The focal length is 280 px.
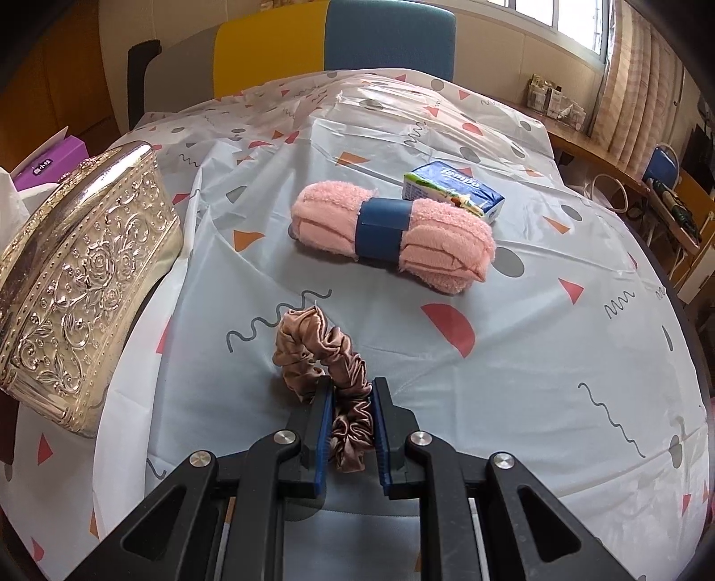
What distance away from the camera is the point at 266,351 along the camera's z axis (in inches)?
5.46

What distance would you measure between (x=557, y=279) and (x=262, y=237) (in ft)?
0.753

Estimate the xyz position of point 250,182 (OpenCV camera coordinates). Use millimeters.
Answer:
(-94, -121, 223)

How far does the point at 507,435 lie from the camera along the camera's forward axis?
10.9 cm

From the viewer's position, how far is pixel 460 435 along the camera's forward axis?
11.1cm

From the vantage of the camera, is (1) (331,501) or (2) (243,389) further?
(2) (243,389)

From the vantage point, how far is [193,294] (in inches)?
6.31

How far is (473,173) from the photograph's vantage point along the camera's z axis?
0.835ft

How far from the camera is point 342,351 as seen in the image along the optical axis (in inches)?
4.08

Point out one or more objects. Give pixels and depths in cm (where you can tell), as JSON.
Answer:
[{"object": "dusty-pink satin scrunchie", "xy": [322, 357], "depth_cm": 10.3}, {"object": "tabletop", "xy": [536, 357], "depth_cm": 13.4}, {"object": "dark blue paper band", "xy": [389, 235]}]

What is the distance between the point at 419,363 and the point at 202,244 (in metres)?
0.175

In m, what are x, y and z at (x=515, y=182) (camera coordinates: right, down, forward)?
(0.194, -0.153, 0.256)

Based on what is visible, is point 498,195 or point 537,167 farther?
point 537,167

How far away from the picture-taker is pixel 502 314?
5.98 inches

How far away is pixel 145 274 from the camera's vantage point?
0.454 feet

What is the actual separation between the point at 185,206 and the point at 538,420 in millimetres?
329

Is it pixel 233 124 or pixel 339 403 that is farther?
pixel 233 124

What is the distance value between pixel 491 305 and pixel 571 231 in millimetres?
172
